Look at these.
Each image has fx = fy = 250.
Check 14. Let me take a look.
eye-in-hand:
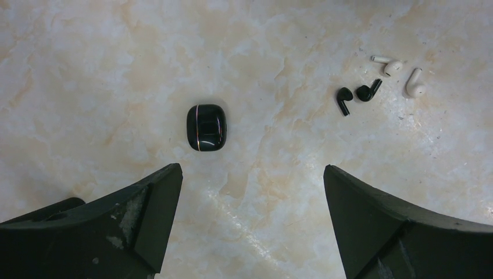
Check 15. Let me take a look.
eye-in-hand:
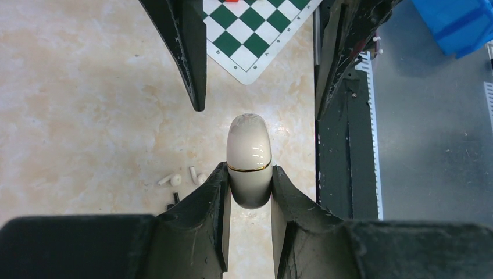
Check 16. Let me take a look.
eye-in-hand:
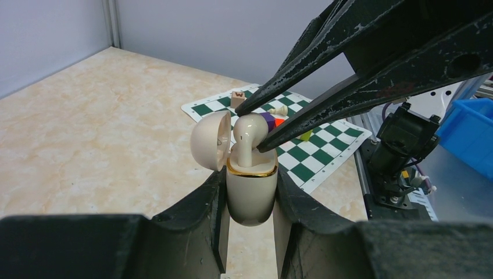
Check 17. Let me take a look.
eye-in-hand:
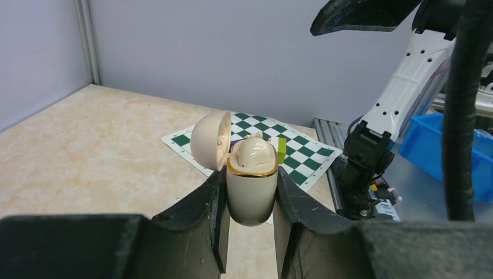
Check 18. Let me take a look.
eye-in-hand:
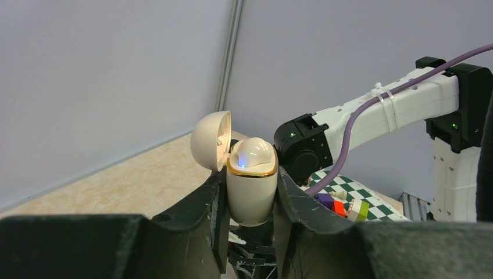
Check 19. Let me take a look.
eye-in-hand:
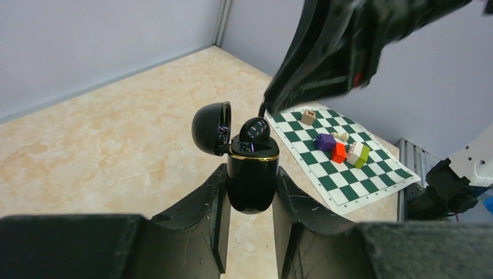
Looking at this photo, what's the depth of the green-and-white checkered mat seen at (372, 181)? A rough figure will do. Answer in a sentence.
The camera sees the green-and-white checkered mat seen at (372, 181) at a depth of 61 cm.
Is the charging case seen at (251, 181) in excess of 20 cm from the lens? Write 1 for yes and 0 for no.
0
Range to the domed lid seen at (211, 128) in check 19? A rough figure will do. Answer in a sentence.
The distance from the camera to the domed lid seen at (211, 128) in check 19 is 10 cm.
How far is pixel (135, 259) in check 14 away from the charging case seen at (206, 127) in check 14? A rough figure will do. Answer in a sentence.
Measured point to point, pixel (135, 259) in check 14 and the charging case seen at (206, 127) in check 14 are 19 cm apart.
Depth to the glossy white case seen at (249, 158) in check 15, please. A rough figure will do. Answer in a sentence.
The camera's distance to the glossy white case seen at (249, 158) in check 15 comes out to 12 cm.
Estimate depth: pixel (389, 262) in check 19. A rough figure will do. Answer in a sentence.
Pixel (389, 262) in check 19 lies at roughly 3 cm from the camera.
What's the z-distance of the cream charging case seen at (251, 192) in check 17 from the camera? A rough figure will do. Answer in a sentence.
The cream charging case seen at (251, 192) in check 17 has a depth from the camera of 10 cm.
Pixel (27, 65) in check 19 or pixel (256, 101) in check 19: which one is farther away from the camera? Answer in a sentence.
Of the two, pixel (27, 65) in check 19 and pixel (256, 101) in check 19, the farther is pixel (256, 101) in check 19.
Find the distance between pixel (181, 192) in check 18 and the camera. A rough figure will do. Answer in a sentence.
Pixel (181, 192) in check 18 lies at roughly 60 cm from the camera.
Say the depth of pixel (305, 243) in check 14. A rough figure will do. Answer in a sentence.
Pixel (305, 243) in check 14 sits 30 cm from the camera.
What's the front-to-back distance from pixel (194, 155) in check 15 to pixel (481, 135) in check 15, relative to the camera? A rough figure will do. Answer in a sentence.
Pixel (481, 135) in check 15 is more remote from the camera than pixel (194, 155) in check 15 by 20 cm.
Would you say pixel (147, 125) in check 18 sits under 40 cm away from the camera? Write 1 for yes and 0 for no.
0
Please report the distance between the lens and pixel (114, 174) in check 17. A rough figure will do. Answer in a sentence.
Relative to the camera, pixel (114, 174) in check 17 sits at a depth of 47 cm.
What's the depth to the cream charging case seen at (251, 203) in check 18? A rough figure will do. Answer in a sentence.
From the look of it, the cream charging case seen at (251, 203) in check 18 is 10 cm from the camera.
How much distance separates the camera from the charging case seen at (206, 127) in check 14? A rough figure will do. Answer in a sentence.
The depth of the charging case seen at (206, 127) in check 14 is 28 cm.
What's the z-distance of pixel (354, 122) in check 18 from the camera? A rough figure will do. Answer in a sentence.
The range from the camera to pixel (354, 122) in check 18 is 33 cm.
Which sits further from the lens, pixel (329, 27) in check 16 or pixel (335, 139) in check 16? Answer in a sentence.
Of the two, pixel (335, 139) in check 16 and pixel (329, 27) in check 16, the farther is pixel (335, 139) in check 16.
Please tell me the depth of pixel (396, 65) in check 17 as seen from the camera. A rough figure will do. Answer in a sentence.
The depth of pixel (396, 65) in check 17 is 72 cm.
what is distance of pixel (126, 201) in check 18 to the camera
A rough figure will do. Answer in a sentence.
In camera coordinates, pixel (126, 201) in check 18 has a depth of 54 cm.
